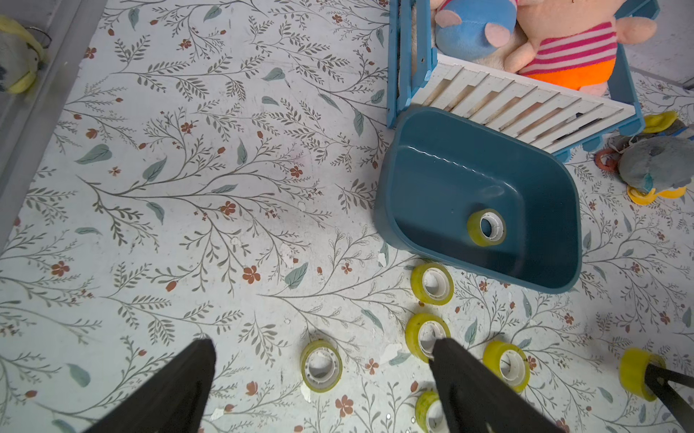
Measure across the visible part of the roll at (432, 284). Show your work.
Real size ≈ 5.4 cm
Edges: (410, 284), (453, 284)
Apparent size = 453 - 410 = 43 px
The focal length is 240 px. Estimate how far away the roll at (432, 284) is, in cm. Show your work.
Distance from the camera = focal length × real size / apparent size = 240 × 5.4 / 43 = 30.1 cm
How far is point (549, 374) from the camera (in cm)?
30.6
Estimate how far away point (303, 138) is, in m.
0.315
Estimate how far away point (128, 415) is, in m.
0.058
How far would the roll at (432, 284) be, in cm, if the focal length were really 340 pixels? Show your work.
Distance from the camera = focal length × real size / apparent size = 340 × 5.4 / 43 = 42.7 cm
